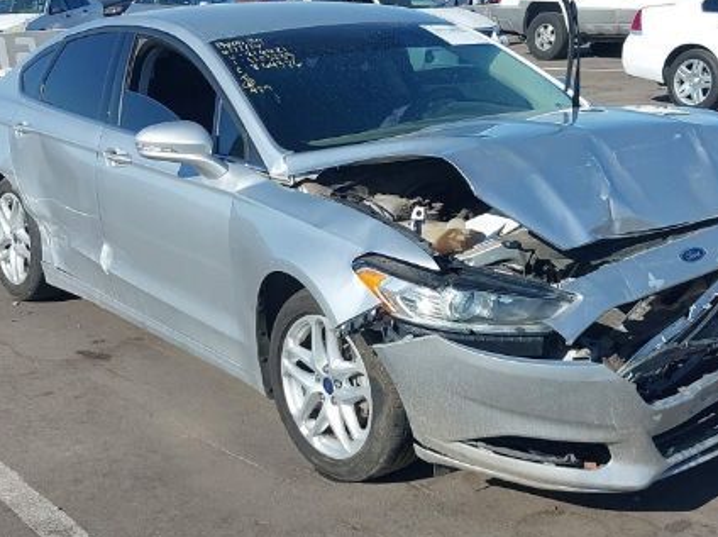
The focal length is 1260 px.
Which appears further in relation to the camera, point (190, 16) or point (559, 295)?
point (190, 16)

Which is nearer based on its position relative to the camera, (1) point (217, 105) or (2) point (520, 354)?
(2) point (520, 354)

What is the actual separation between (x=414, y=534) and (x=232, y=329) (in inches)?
50.0

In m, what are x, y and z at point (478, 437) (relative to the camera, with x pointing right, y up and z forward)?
(0.39, -0.56, 4.14)

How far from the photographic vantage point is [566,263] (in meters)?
4.33

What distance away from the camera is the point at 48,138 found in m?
6.56

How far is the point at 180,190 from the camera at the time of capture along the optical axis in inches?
212

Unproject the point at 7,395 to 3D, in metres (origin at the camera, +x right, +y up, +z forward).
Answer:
(-1.65, -0.60, 5.87)

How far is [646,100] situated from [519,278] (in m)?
12.3

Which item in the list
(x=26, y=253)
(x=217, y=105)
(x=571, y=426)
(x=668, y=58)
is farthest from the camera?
(x=668, y=58)

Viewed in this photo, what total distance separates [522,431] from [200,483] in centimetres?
138

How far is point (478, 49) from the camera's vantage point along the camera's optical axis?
6.18 m

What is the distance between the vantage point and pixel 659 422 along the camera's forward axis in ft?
13.3

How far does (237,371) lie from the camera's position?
5.15m

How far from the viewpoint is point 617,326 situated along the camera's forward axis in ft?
13.9

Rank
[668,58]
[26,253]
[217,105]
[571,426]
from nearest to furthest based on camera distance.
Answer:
[571,426]
[217,105]
[26,253]
[668,58]

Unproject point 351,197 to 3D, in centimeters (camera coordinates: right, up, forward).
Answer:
(-3, 27, 478)

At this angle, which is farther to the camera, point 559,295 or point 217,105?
point 217,105

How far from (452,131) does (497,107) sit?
0.65 metres

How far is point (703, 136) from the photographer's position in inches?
195

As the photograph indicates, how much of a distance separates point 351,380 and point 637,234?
113cm

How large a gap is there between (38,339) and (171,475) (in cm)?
212

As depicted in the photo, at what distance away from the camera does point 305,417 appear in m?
4.76
